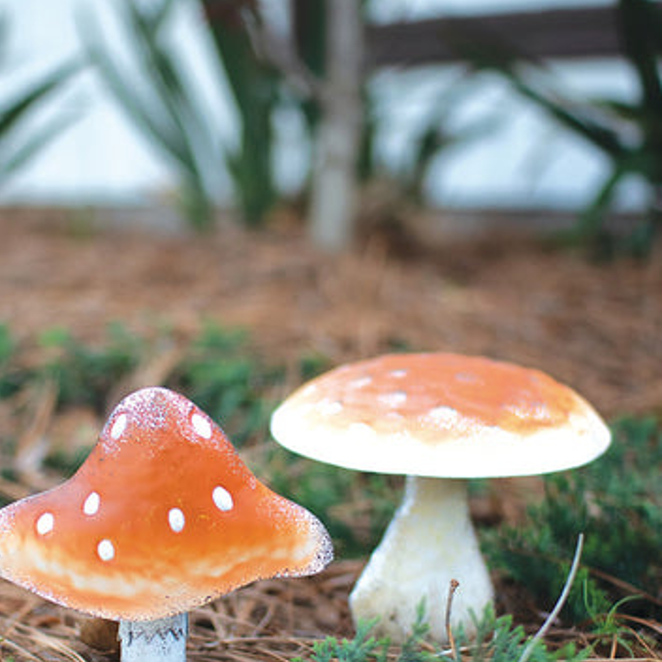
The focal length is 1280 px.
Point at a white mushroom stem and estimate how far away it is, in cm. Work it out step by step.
Position in the image: (425, 565)
Endpoints: (399, 638), (454, 480)
Size in pixels = sqrt((454 - 399)**2 + (638 - 480)**2) = 167 px
Real size ~ 9.1 cm
Distance = focal length * real size / size in pixels = 1280 * 9.1 / 167 = 69.7 cm
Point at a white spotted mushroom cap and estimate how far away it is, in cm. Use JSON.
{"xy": [153, 520], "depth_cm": 57.3}
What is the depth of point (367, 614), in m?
0.706
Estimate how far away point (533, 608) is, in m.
0.720
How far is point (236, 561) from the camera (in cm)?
58.4
